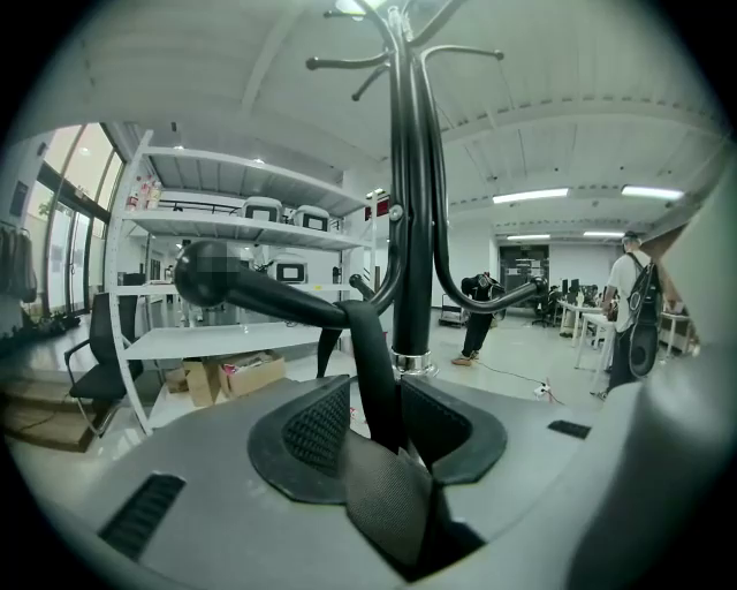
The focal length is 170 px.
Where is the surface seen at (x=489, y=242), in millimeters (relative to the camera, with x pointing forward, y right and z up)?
(3825, 2987, 1322)

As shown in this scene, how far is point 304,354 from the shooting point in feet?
6.19

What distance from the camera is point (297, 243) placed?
58.74 inches

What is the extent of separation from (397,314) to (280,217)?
1.35 metres

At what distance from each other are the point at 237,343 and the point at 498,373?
252.9 cm

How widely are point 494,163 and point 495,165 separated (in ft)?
0.20

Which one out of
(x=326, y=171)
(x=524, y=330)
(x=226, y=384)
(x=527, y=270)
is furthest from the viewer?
(x=527, y=270)

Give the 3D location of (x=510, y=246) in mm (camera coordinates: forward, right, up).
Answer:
(4231, 4078, 1433)

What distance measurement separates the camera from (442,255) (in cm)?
12.2

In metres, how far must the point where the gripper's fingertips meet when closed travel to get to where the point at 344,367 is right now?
1.74

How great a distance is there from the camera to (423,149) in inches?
4.10

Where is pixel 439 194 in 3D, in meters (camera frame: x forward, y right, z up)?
(0.114, 0.050, 0.075)

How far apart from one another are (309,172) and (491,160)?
251.6cm

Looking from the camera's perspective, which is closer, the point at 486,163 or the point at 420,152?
the point at 420,152

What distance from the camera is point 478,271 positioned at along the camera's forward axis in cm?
403.4

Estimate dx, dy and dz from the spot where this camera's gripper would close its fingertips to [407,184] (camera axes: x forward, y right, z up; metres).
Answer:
(-0.001, 0.016, 0.130)

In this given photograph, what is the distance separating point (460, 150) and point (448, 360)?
2.78m

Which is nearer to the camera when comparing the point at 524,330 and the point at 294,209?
the point at 294,209

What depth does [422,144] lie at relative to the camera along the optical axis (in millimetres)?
103

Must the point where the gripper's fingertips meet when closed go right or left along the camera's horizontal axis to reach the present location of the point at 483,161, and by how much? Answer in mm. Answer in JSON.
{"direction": "right", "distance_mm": 1550}

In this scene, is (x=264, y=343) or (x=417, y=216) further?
(x=264, y=343)

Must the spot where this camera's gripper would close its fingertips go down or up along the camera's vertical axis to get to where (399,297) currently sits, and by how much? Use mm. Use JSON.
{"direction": "up", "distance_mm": 51}

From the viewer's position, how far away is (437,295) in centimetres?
470.1

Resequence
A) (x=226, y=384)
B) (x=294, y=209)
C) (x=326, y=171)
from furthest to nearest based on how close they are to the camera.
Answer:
(x=326, y=171), (x=294, y=209), (x=226, y=384)

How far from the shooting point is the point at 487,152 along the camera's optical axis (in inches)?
64.49

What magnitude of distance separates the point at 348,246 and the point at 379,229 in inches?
151.31

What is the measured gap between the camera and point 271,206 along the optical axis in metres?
1.07
